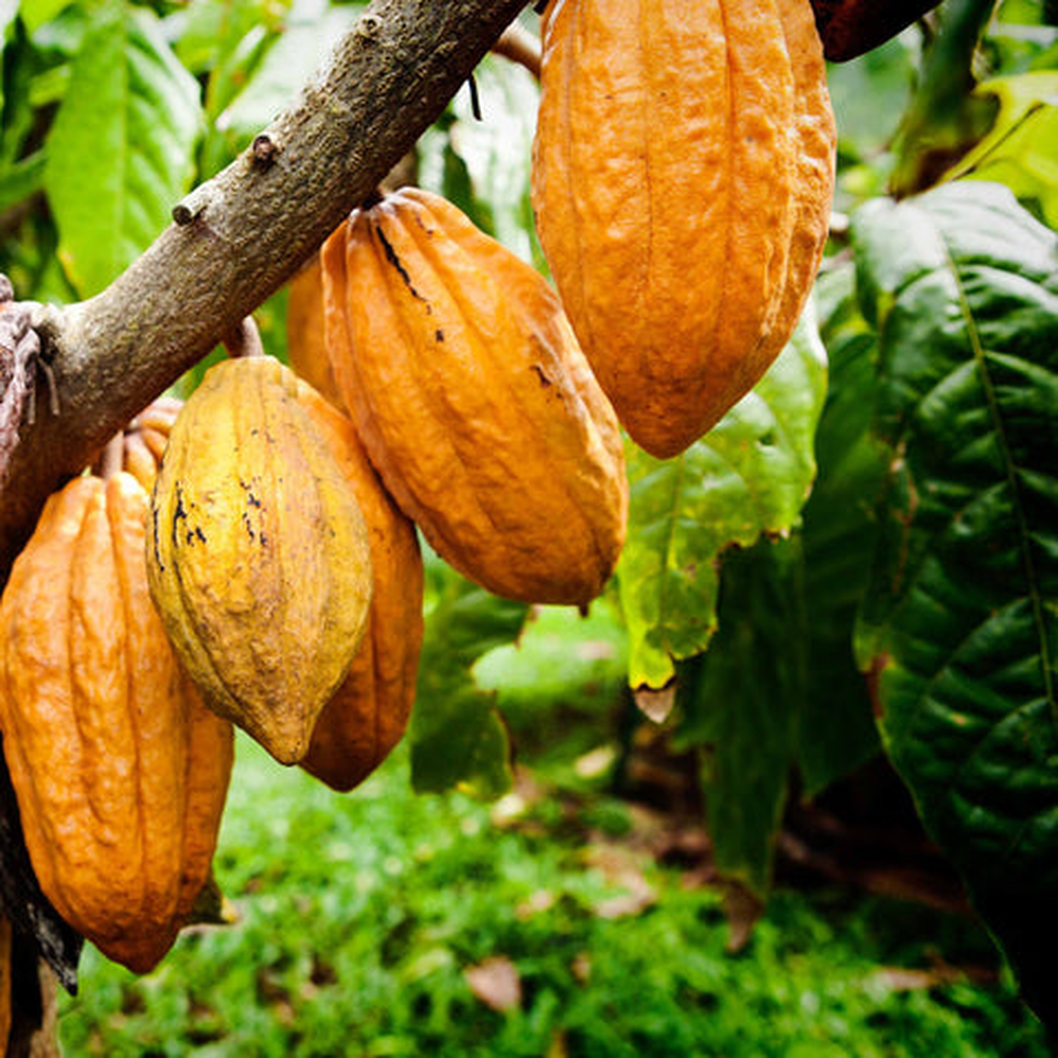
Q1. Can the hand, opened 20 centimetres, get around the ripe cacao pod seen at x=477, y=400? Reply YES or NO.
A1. YES

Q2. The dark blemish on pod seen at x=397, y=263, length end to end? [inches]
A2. 1.3 inches

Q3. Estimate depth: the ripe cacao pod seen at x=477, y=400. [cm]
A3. 55.3 centimetres

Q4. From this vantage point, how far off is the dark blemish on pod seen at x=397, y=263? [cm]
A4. 57.1 centimetres

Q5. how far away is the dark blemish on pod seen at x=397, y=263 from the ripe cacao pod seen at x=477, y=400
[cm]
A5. 6.3 centimetres

